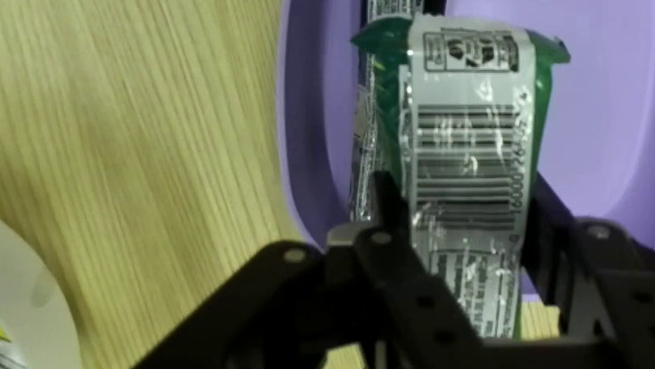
[request] Ranking the spot at pixel (x=631, y=307) and the spot at pixel (x=300, y=98) by distance from the camera, which comes out farther?
[reply] The spot at pixel (x=300, y=98).
[request] Is the spot at pixel (x=78, y=116) further back in the scene than the spot at pixel (x=344, y=260)? Reply YES or NO.
[reply] YES.
[request] What is the depth value of the spot at pixel (x=557, y=183)? A rough figure will do.
[reply] Approx. 283 millimetres.
[request] what is distance of the spot at pixel (x=344, y=281) to the camera
A rough figure will do.
[reply] Approx. 122 millimetres.
[request] Find the distance between the spot at pixel (x=179, y=178) and the camera. A rough figure will do.
[reply] Approx. 290 millimetres.
